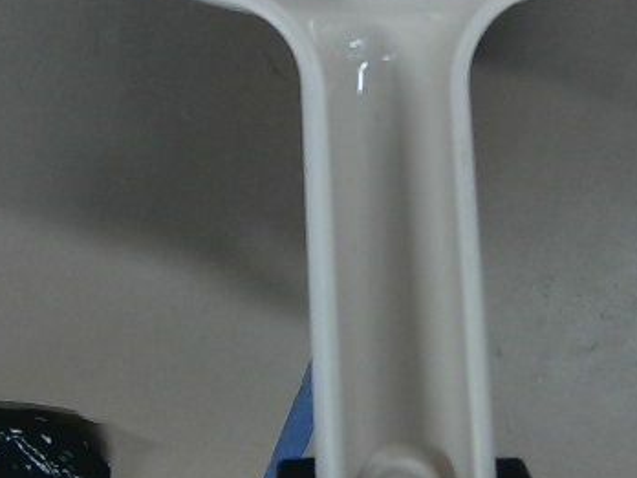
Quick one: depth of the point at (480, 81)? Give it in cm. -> 26.8 cm.
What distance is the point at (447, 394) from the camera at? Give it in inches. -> 5.9 in.
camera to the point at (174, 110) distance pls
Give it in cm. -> 26.9 cm.
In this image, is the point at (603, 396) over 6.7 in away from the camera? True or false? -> True.
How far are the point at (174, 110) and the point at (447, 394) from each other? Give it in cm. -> 15.3 cm.
